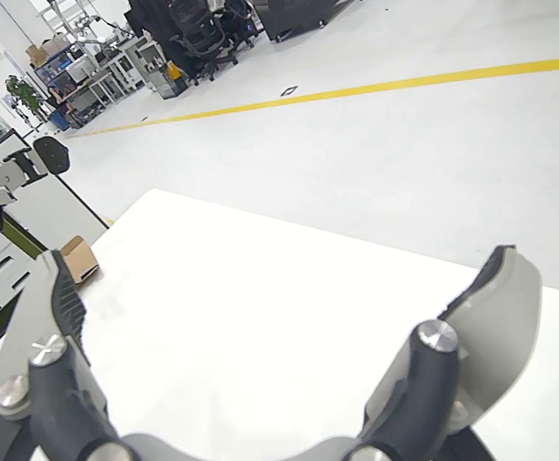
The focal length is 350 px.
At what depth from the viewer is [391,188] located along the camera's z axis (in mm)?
1403

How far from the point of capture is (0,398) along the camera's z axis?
0.223ft

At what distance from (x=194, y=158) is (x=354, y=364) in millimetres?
2476

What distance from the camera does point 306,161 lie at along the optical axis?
1855 millimetres

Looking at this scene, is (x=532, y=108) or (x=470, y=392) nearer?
(x=470, y=392)

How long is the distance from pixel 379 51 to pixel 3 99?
19.095ft

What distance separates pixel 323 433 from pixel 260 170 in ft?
5.976

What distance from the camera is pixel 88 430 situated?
0.199 ft

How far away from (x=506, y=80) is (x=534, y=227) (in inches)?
34.97

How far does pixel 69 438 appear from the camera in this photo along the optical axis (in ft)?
0.193

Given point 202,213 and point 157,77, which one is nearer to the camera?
point 202,213

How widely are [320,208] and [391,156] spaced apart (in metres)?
0.386

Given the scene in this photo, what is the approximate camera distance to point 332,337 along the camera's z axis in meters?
0.339

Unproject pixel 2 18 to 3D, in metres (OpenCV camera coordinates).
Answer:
(-3.652, -2.817, 4.180)

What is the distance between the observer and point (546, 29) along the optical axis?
167.0 centimetres

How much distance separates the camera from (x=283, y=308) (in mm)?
393

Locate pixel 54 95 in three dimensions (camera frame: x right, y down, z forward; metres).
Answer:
(-3.222, -1.962, 4.753)

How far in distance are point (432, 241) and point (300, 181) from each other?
2.567 feet

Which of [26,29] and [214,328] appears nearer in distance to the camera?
[214,328]

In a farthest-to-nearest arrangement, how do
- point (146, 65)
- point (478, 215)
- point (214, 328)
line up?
1. point (146, 65)
2. point (478, 215)
3. point (214, 328)

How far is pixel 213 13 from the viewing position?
3.284m

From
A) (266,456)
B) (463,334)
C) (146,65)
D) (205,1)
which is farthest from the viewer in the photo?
(146,65)

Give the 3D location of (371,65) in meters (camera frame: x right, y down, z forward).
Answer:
(0.609, -1.096, 2.296)
